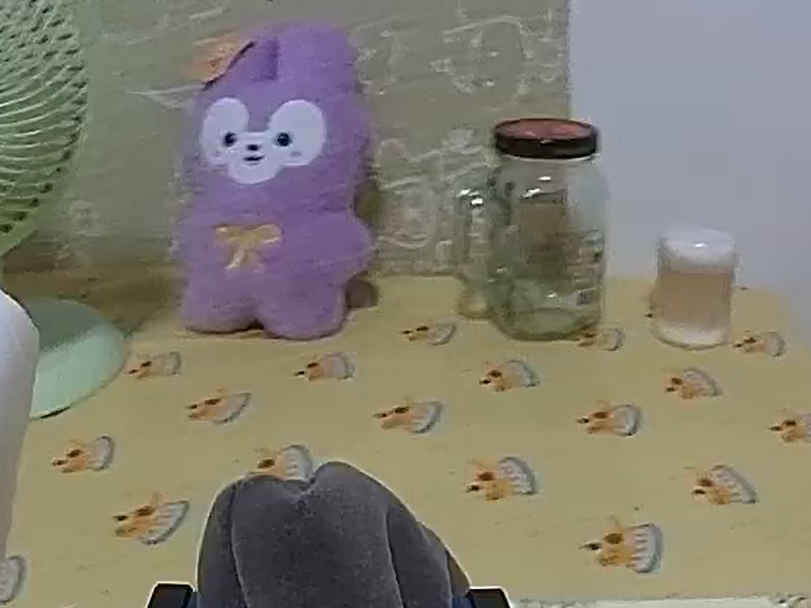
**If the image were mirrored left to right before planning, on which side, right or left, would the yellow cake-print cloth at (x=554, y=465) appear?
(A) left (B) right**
(A)

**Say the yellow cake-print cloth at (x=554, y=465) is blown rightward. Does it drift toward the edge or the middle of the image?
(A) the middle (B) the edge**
(B)

